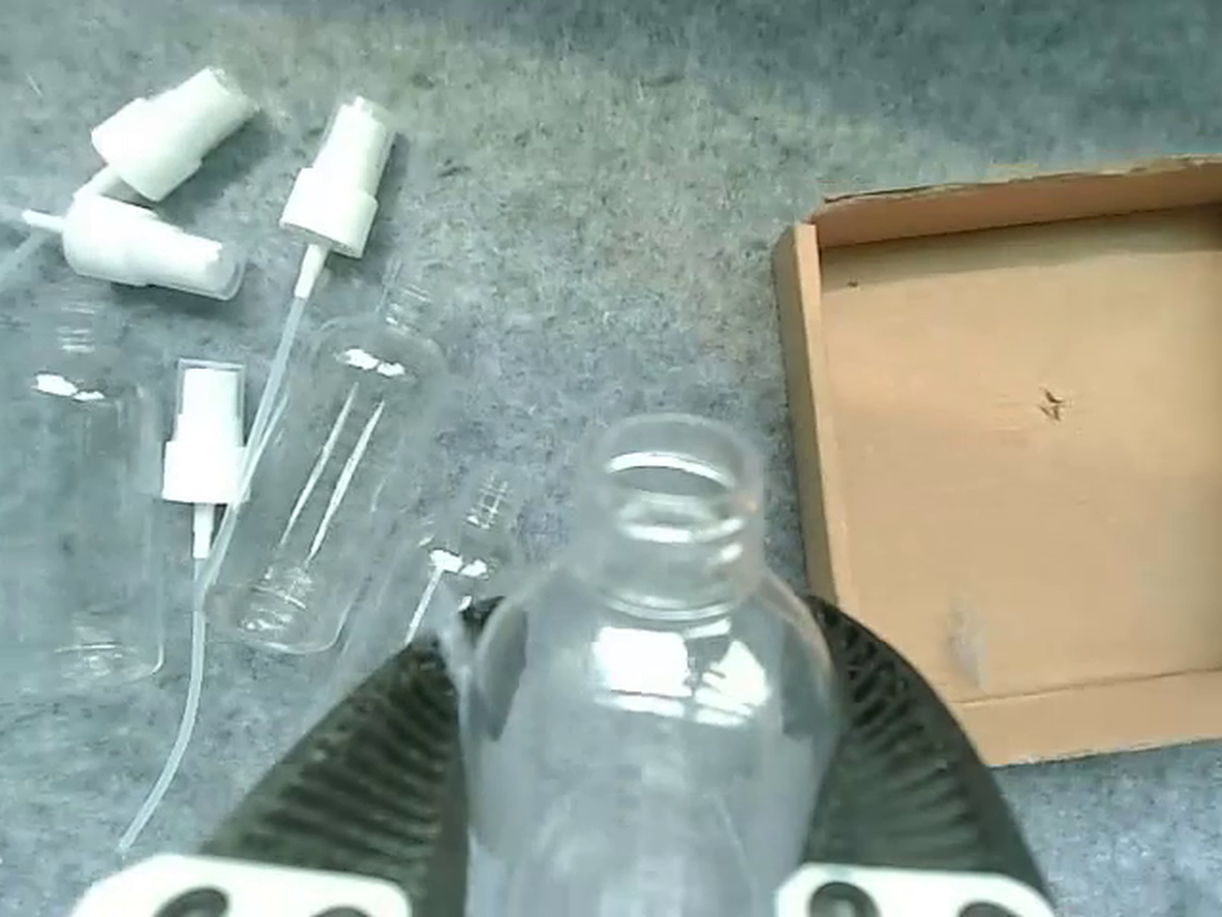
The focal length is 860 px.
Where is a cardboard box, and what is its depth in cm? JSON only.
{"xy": [1012, 440], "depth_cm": 26.4}
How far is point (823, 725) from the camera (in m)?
0.102
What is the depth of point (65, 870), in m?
0.269
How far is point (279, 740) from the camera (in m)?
0.268
